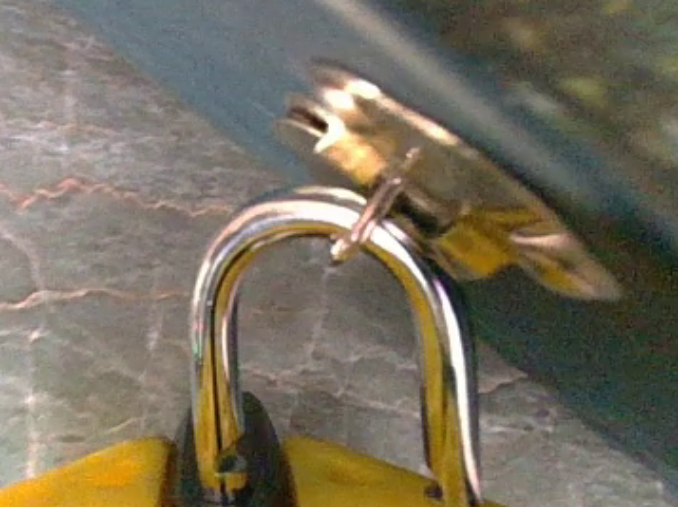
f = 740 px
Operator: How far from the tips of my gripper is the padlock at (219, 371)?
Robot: Around 0.023 m, I'd say.
